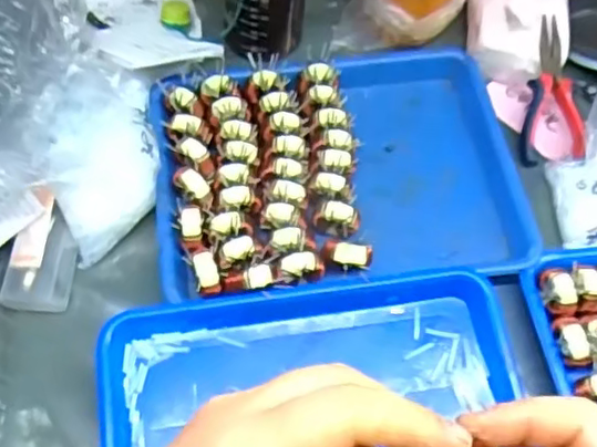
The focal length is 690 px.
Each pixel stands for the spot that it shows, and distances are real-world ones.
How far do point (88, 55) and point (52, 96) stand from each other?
48 mm

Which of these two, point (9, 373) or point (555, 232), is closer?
point (9, 373)

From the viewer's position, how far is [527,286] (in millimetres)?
598

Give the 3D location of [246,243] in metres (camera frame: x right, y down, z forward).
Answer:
(-0.044, 0.017, 0.584)

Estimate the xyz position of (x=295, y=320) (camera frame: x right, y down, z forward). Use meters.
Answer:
(-0.003, 0.082, 0.586)

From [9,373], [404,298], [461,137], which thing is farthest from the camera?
[461,137]

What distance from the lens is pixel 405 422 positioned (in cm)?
22.6

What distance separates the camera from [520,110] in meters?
0.70

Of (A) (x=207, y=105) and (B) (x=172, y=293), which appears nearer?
(B) (x=172, y=293)

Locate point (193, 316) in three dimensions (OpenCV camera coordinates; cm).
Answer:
(-8.8, 7.8, 57.1)

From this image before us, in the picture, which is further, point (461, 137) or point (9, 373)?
point (461, 137)

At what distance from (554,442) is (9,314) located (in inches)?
18.02

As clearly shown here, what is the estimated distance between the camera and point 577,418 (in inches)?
9.76

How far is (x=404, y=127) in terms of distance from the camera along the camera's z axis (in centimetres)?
68.5

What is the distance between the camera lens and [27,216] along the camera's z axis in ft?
1.93

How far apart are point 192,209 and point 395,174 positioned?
20.1cm

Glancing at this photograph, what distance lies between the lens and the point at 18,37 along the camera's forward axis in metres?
0.50

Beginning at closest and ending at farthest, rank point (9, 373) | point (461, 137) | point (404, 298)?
1. point (9, 373)
2. point (404, 298)
3. point (461, 137)

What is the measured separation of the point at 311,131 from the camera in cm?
65.1

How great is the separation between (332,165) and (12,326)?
0.999 feet

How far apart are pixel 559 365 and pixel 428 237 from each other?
0.16 meters

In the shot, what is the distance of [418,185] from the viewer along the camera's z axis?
26.03 inches

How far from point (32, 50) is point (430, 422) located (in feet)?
1.39
